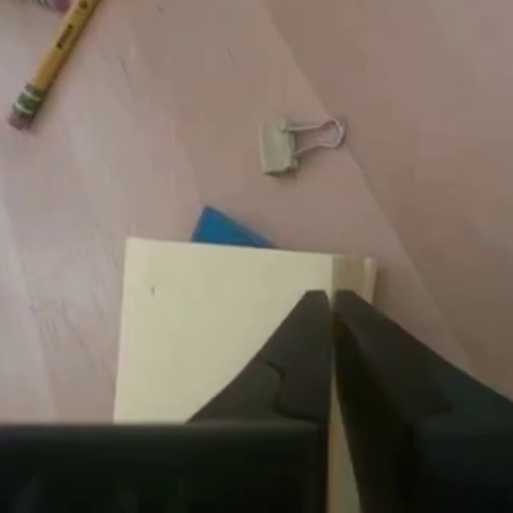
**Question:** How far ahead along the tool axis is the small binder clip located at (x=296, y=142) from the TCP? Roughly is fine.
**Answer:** 52 millimeters

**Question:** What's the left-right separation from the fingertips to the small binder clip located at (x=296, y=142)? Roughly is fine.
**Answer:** left by 8 millimeters

